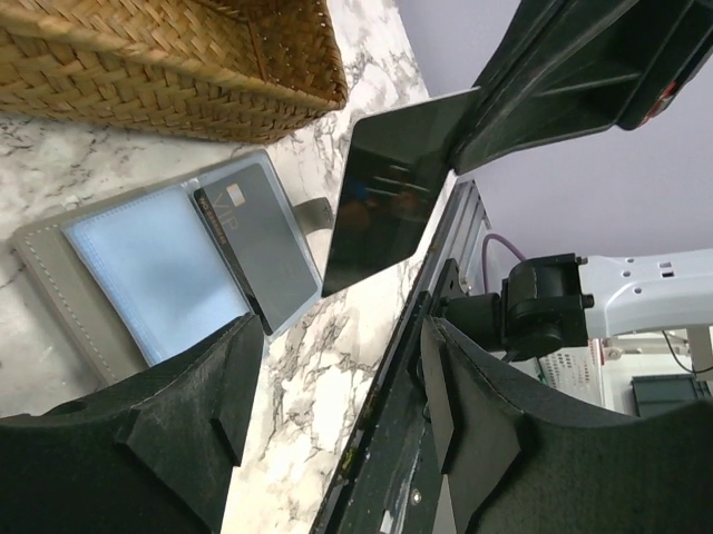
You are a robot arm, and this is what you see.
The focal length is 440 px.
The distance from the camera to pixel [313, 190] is 32.3cm.
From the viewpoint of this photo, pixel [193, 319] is 18.9cm away.
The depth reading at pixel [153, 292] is 17.4cm.
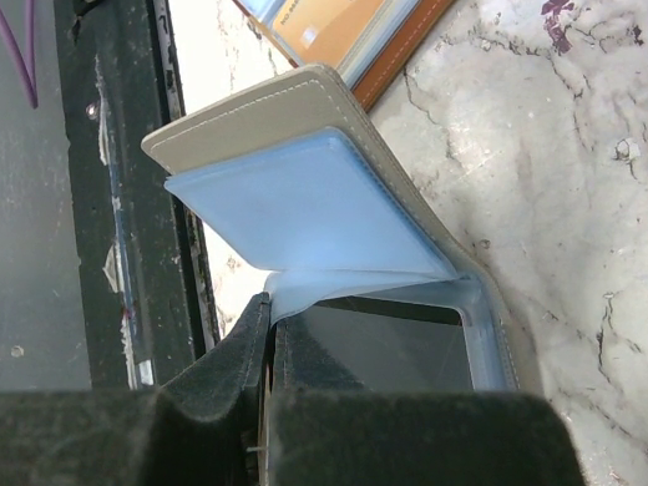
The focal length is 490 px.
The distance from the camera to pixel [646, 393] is 16.2cm.
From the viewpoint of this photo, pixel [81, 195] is 38.2cm away.
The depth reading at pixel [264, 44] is 26.9cm.
